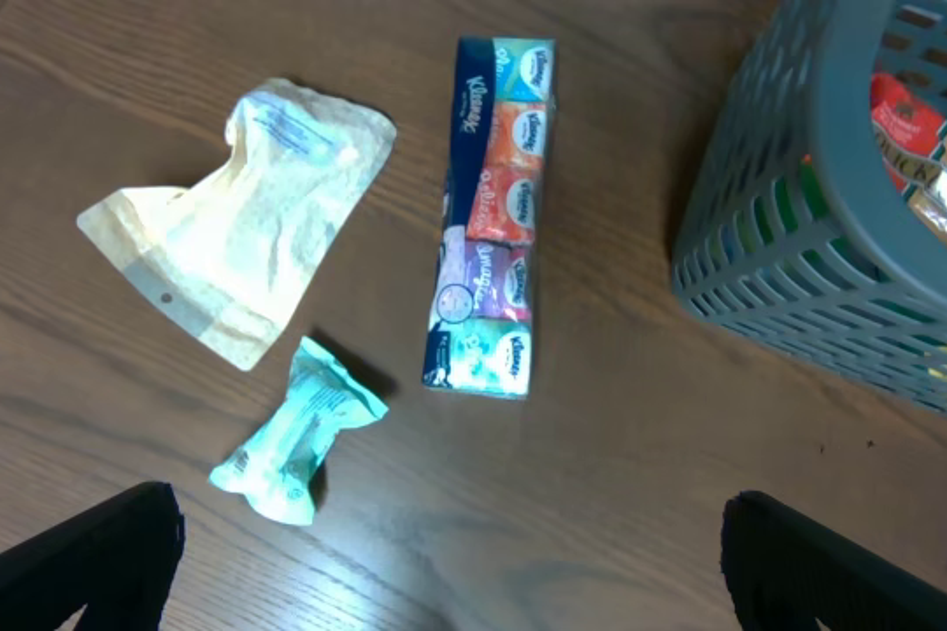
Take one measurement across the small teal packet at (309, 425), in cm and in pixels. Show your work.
Actual size ≈ 11.6 cm
Endpoints: (252, 509), (347, 372)
Apparent size = √((347 − 252)² + (509 − 372)²) = 167 px
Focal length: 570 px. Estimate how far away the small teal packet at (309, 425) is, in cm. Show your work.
Distance = focal length × actual size ÷ apparent size = 570 × 11.6 ÷ 167 = 39.6 cm
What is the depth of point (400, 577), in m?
0.422
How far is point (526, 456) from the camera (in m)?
0.435
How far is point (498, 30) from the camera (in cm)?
48.9
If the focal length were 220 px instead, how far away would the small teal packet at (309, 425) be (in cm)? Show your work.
Distance = focal length × actual size ÷ apparent size = 220 × 11.6 ÷ 167 = 15.3 cm
